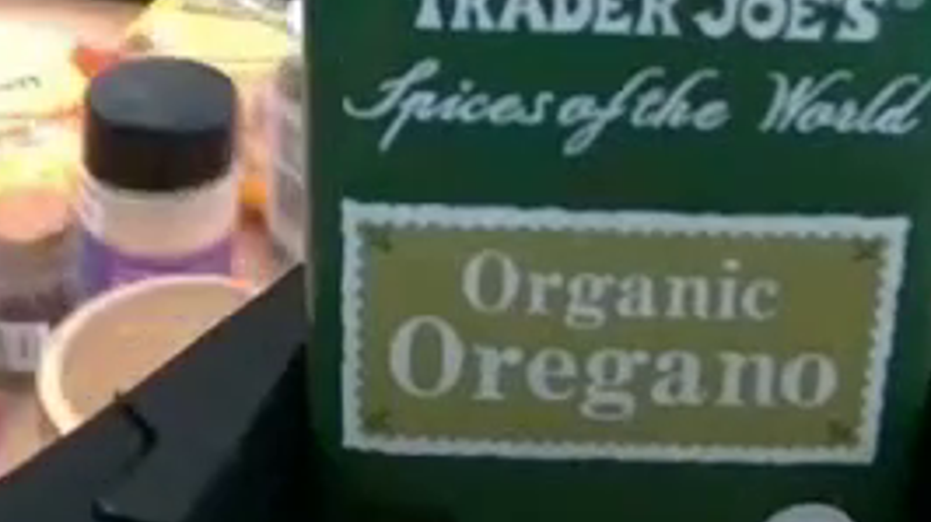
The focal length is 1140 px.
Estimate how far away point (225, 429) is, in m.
0.07
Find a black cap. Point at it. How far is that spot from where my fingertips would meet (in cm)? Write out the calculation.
Where the fingertips would meet: at (572, 300), depth: about 10.9 cm
Black cap: at (162, 99), depth: about 32.5 cm
Ahead = object depth - fingertip depth = 32.5 - 10.9 = 21.6 cm
Right of the fingertips: about -9.7 cm
Down from the fingertips: about -2.1 cm
Straight-line distance = sqrt(ahead^2 + right^2 + down^2) = sqrt(21.6^2 + (-9.7)^2 + (-2.1)^2) = 23.8 cm
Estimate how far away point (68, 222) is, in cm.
36.4
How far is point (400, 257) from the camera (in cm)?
7.1
